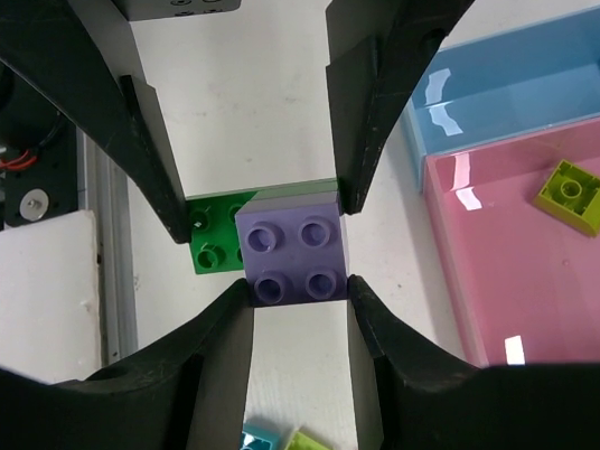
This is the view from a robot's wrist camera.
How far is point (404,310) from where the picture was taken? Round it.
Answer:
The estimated depth of point (404,310) from the camera is 13 inches.
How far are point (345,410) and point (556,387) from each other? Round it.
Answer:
Measured point to point, point (345,410) and point (556,387) are 12 inches apart.
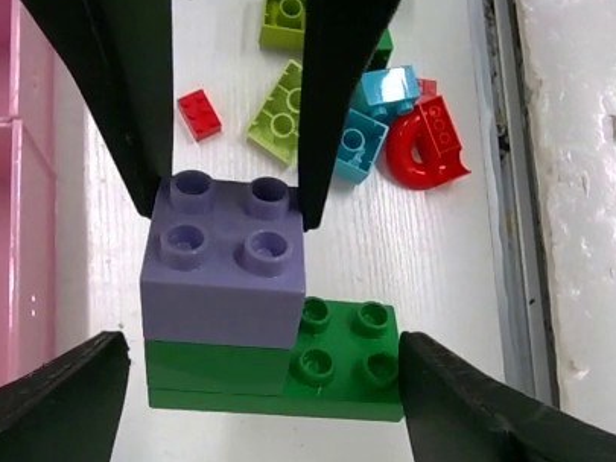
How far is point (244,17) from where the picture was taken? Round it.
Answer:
The estimated depth of point (244,17) from the camera is 14 inches.
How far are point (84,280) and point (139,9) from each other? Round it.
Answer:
Measured point to point, point (84,280) and point (139,9) are 9 inches apart.
